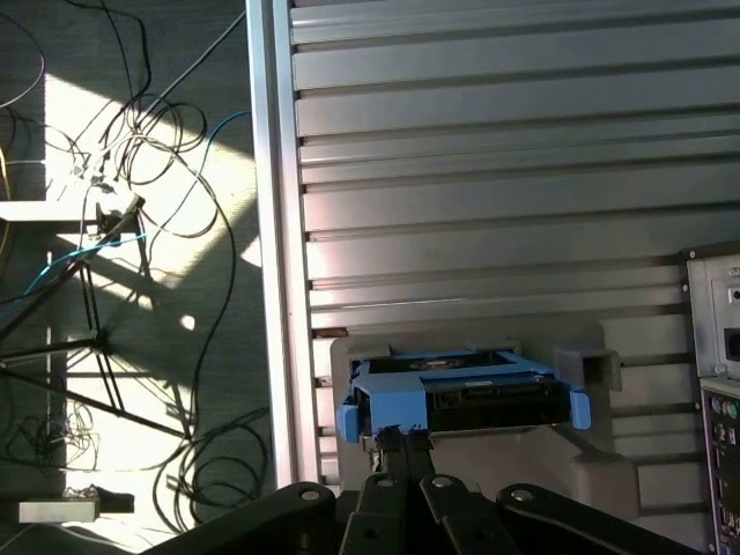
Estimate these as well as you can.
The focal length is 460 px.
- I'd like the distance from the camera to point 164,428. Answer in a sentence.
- I'd say 45.9 in.
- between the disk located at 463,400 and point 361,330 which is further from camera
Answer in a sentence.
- Point 361,330 is the farther one.
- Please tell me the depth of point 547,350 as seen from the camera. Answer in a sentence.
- That's 14.4 in.
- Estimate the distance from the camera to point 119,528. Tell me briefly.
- 47.5 in or so.
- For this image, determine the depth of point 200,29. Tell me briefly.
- Close to 48.3 in.
